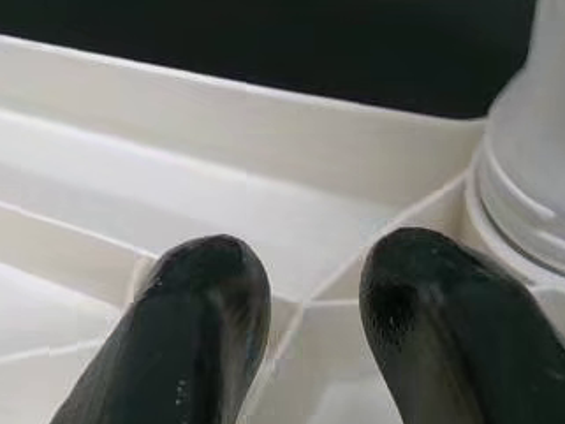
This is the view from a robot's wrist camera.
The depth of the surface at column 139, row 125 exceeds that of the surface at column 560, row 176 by 0.088 meters.
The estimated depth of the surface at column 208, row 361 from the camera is 0.068 meters.
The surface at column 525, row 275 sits 0.131 meters from the camera.
